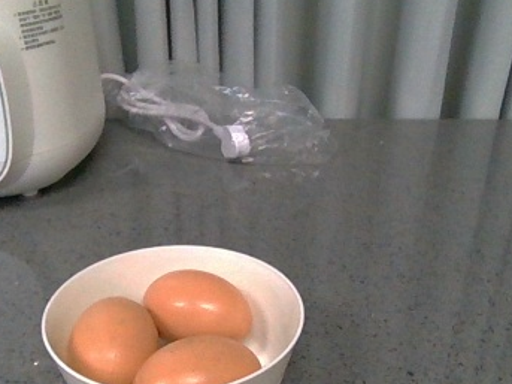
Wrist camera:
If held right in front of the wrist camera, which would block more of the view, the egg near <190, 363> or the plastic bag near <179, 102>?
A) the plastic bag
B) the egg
A
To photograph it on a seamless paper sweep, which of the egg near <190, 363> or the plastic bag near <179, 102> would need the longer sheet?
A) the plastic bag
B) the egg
A
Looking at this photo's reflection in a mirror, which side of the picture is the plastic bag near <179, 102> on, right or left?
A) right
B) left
A
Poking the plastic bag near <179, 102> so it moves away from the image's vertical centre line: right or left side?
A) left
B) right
B
